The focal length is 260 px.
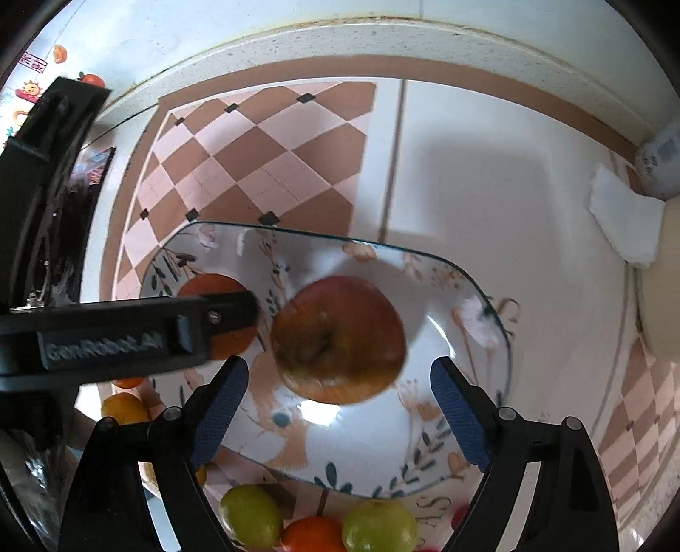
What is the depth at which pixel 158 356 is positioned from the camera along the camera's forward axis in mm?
68

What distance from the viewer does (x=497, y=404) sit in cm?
12.0

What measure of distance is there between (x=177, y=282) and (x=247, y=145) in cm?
13.2

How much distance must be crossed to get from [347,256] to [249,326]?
6.7 centimetres

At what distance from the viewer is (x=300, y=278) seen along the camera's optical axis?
16.7cm

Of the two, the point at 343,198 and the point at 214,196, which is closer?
the point at 343,198

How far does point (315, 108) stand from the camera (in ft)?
0.61

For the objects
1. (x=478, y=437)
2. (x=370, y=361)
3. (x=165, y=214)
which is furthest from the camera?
(x=165, y=214)

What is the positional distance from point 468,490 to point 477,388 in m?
0.15

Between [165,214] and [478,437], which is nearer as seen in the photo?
[478,437]

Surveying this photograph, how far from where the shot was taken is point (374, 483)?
13.6 centimetres

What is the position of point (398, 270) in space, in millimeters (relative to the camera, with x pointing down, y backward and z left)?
(-10, -144, -33)

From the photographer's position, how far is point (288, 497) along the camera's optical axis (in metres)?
0.17

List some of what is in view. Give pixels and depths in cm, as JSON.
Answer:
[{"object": "table", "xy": [489, 204], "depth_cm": 15.4}]

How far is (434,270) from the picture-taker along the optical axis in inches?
5.34

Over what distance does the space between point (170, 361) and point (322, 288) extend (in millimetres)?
68

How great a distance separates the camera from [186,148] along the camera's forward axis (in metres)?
0.21

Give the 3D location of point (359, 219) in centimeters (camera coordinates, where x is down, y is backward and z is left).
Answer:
(-4.6, -17.2, -1.4)
